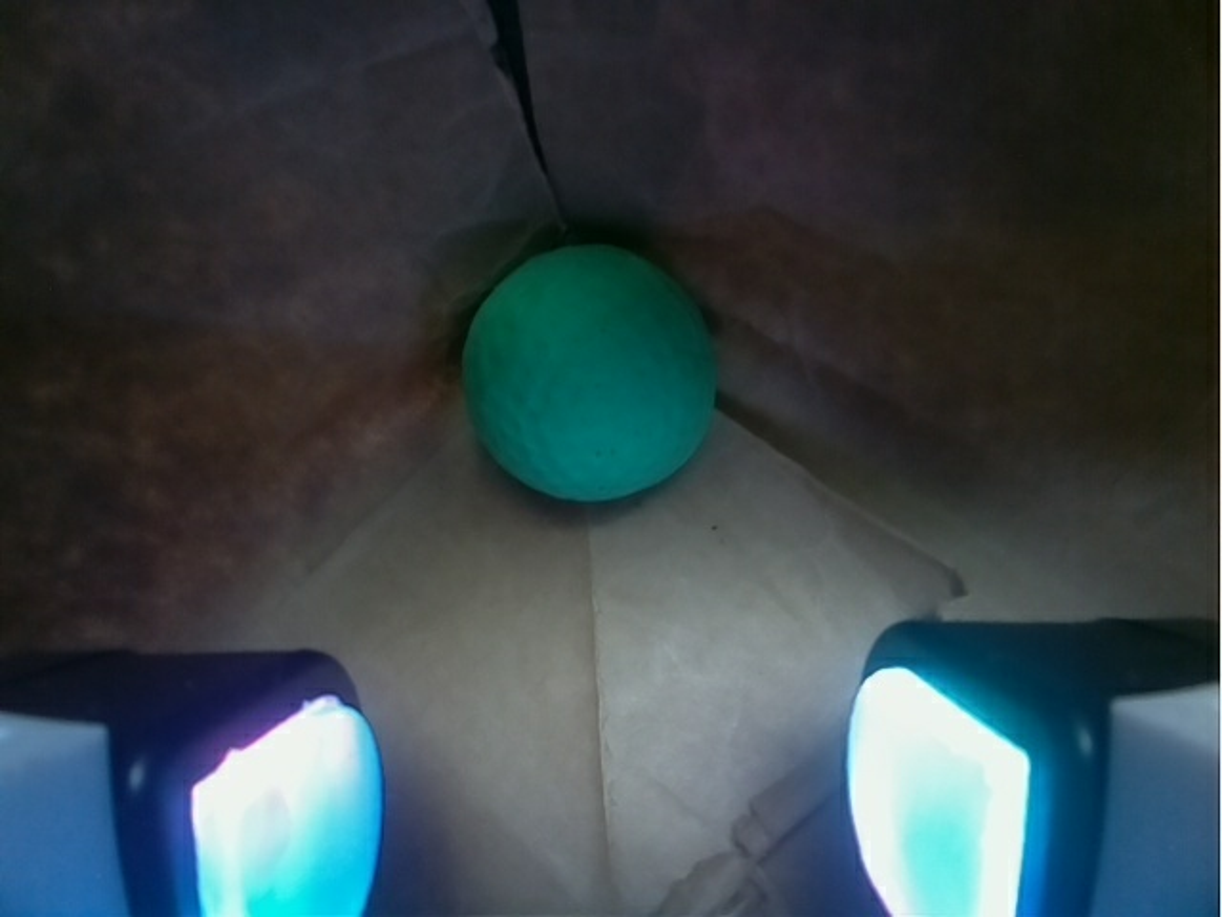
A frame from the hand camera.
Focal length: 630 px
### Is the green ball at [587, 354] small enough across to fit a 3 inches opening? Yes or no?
Yes.

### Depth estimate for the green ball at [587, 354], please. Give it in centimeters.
9.1

